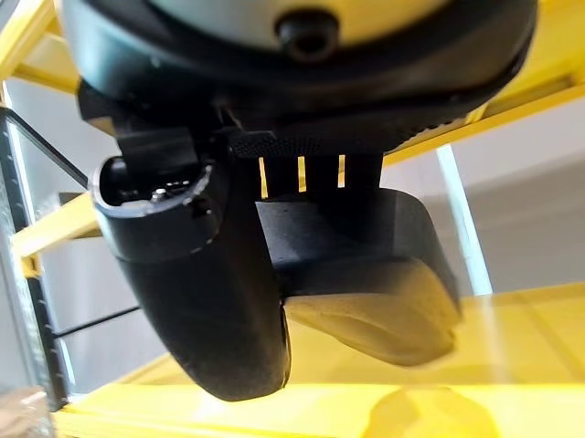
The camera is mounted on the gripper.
So how far is the point at (368, 142) from the point at (229, 214) (cm)?

4.0

How far back from the lens is the point at (229, 214) (cm)?

6.3

Guess how far the point at (205, 299) is from the lens. Measure in cm.

6.7

